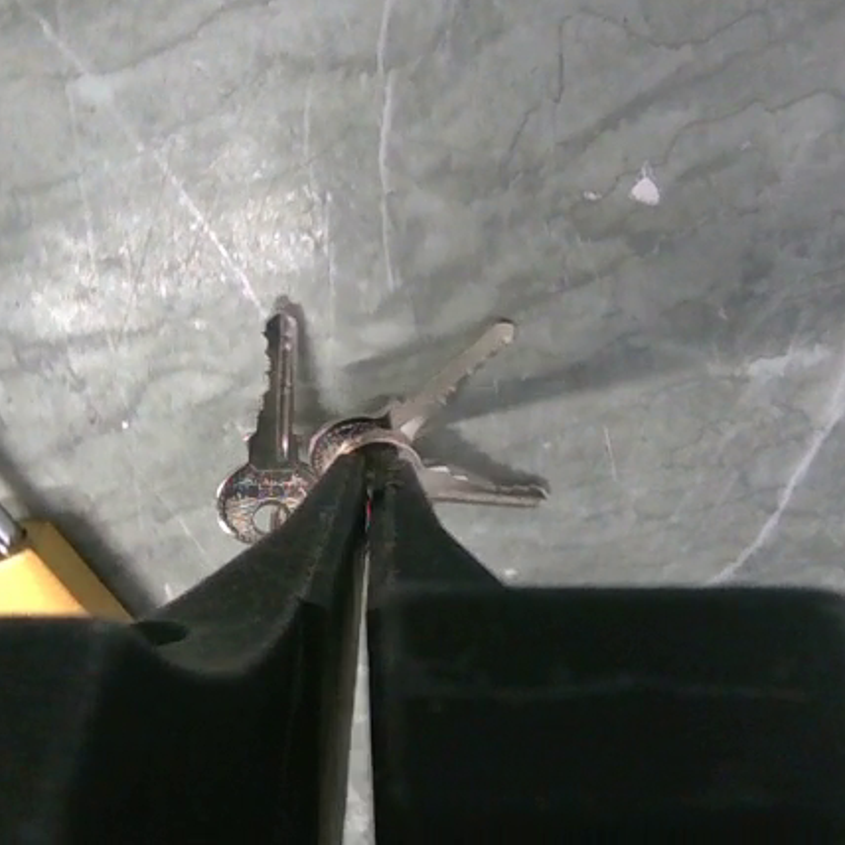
<question>Sliding the brass padlock near column 4, row 569 toward the silver key near column 387, row 429? Push it left or right, as the camera sees it?</question>
<answer>Right</answer>
<question>Always grabbing the rightmost remaining item in view, which of the silver key near column 387, row 429 or the brass padlock near column 4, row 569 gets picked second?</question>
<answer>The brass padlock</answer>
<question>Cropping slivers off the image's upper edge, which object is lost sooner, the silver key near column 387, row 429 or the brass padlock near column 4, row 569?</question>
<answer>The silver key</answer>
